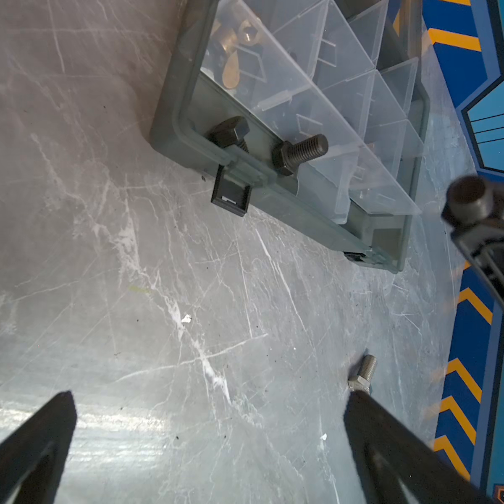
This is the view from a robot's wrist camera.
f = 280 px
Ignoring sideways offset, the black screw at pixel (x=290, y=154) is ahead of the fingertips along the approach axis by 181 mm.
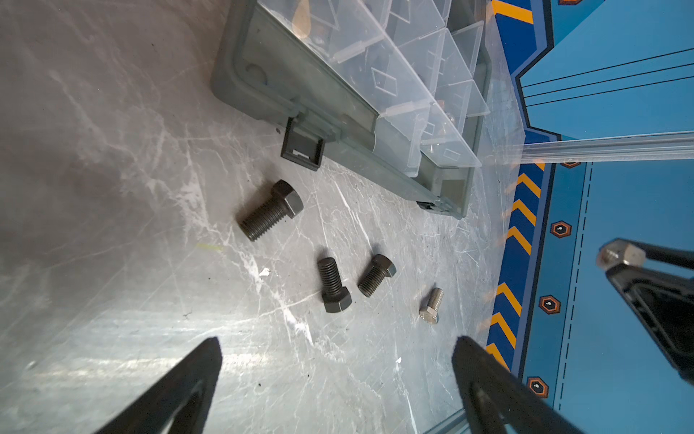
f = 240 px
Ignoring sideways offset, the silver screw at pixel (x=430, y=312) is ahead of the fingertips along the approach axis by 183 mm.
